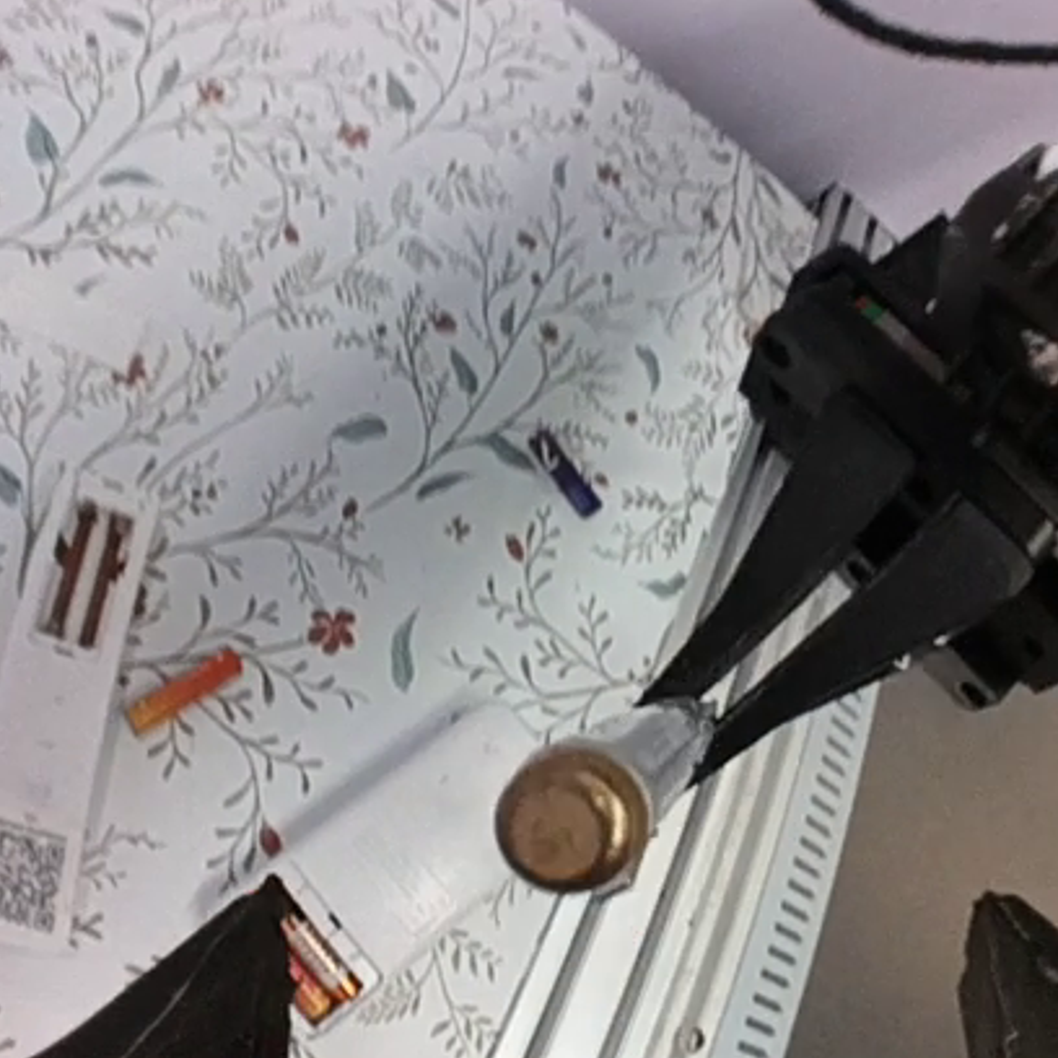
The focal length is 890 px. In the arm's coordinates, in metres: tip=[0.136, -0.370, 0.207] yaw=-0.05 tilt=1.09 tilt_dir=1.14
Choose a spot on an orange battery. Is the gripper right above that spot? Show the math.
Orange battery: at (221, 670)
Spot straight below the gripper: (255, 935)
Gap right in the picture: about -0.023 m
Gap up in the picture: about 0.082 m
Picture right, in the arm's axes = (cos(yaw), sin(yaw)) = (cos(-0.05), sin(-0.05)) = (0.999, -0.050)
Picture up, in the arm's axes = (-sin(yaw), cos(yaw)) = (0.050, 0.999)
Move = gap right * picture right + gap up * picture up = -0.023 * (0.999, -0.050) + 0.082 * (0.050, 0.999) = (-0.019, 0.083) m
Goal = tip + move = (0.136, -0.370) + (-0.019, 0.083) = (0.117, -0.287) m
Distance to move = sqrt((-0.019)^2 + 0.083^2) = 0.085 m
Lined up (within 0.02 m)? 0.085 >= 0.02, so no
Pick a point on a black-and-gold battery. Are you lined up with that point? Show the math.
Black-and-gold battery: at (571, 815)
Spot straight below the gripper: (255, 935)
Gap right in the picture: about -0.022 m (measured in the arm's xy plane; from this camera angle, the point appears right of the landing spot)
Gap up in the picture: about 0.012 m
Picture right, in the arm's axes = (cos(yaw), sin(yaw)) = (cos(-0.05), sin(-0.05)) = (0.999, -0.050)
Picture up, in the arm's axes = (-sin(yaw), cos(yaw)) = (0.050, 0.999)
Move = gap right * picture right + gap up * picture up = -0.022 * (0.999, -0.050) + 0.012 * (0.050, 0.999) = (-0.021, 0.013) m
Goal = tip + move = (0.136, -0.370) + (-0.021, 0.013) = (0.115, -0.357) m
Distance to move = sqrt((-0.021)^2 + 0.013^2) = 0.025 m
Lined up (within 0.02 m)? 0.025 >= 0.02, so no
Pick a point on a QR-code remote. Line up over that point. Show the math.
QR-code remote: at (19, 859)
Spot straight below the gripper: (255, 935)
Gap right in the picture: about -0.076 m
Gap up in the picture: about 0.009 m
Picture right, in the arm's axes = (cos(yaw), sin(yaw)) = (cos(-0.05), sin(-0.05)) = (0.999, -0.050)
Picture up, in the arm's axes = (-sin(yaw), cos(yaw)) = (0.050, 0.999)
Move = gap right * picture right + gap up * picture up = -0.076 * (0.999, -0.050) + 0.009 * (0.050, 0.999) = (-0.075, 0.013) m
Goal = tip + move = (0.136, -0.370) + (-0.075, 0.013) = (0.061, -0.357) m
Distance to move = sqrt((-0.075)^2 + 0.013^2) = 0.076 m
Lined up before the move (within 0.02 m)? 0.076 >= 0.02, so no
